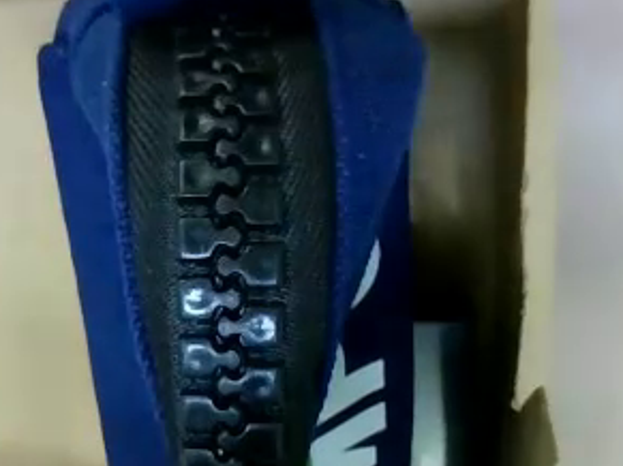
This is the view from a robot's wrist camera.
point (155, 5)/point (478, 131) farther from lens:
Point (478, 131)
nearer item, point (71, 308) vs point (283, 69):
Point (283, 69)
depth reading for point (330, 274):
10.0 centimeters
